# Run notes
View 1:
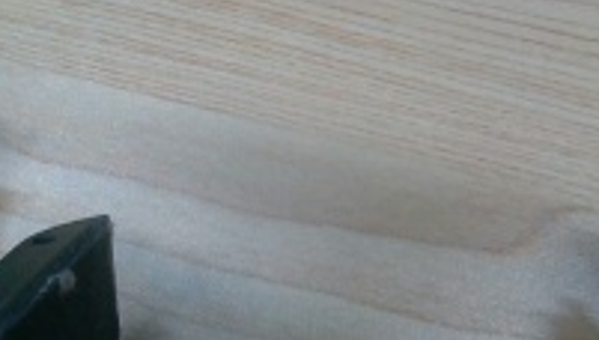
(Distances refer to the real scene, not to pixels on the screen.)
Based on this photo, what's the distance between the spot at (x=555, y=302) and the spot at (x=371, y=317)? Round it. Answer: 0.03 m
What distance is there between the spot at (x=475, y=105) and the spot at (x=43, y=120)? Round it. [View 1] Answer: 0.08 m
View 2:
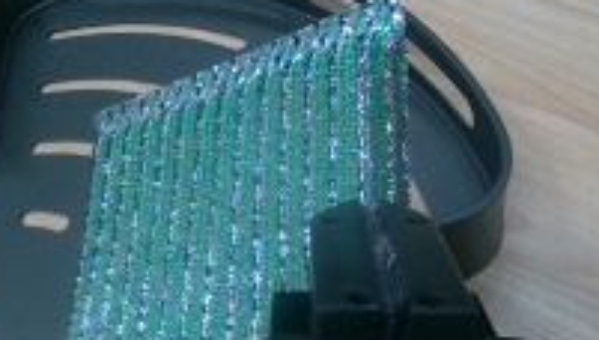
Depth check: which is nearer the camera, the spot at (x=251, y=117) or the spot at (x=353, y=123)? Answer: The spot at (x=353, y=123)
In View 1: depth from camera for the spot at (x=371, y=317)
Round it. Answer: 0.10 m
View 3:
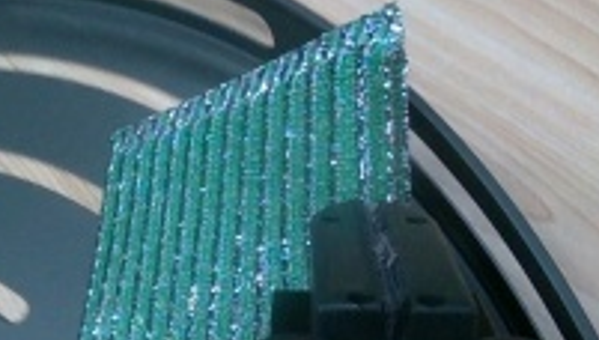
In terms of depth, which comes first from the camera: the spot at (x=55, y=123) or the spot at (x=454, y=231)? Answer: The spot at (x=454, y=231)
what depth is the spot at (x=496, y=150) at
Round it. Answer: 0.20 m
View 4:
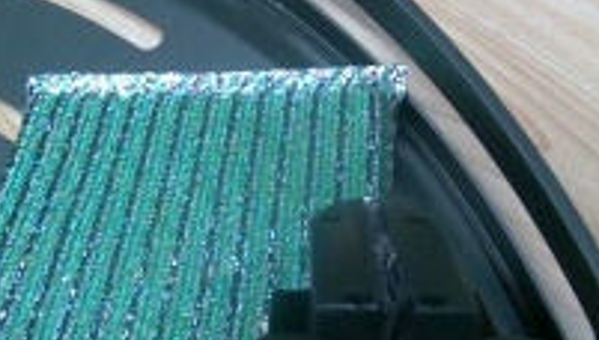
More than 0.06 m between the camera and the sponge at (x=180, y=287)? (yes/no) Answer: Yes
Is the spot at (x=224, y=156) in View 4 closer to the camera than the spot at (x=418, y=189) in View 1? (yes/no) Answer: No
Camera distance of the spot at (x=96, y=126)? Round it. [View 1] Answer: 0.12 m
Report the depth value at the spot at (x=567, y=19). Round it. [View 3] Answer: 0.22 m
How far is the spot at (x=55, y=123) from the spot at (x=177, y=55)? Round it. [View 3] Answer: 0.05 m
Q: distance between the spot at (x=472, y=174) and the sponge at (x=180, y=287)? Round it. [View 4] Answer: 0.07 m
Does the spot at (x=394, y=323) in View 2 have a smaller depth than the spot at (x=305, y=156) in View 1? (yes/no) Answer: Yes
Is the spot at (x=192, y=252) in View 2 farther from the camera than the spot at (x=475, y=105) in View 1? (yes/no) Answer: Yes
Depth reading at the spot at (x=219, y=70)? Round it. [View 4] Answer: 0.17 m
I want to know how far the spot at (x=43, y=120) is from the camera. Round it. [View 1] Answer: 0.13 m
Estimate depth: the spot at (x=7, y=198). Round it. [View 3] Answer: 0.21 m
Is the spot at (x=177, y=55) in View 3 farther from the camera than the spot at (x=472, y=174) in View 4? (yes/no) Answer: Yes
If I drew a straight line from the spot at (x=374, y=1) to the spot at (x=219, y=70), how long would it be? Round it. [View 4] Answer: 0.05 m
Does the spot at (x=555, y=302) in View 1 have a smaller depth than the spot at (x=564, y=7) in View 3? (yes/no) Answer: Yes
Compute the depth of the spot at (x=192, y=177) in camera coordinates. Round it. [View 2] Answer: 0.16 m
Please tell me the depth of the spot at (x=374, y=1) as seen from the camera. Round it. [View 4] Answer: 0.14 m
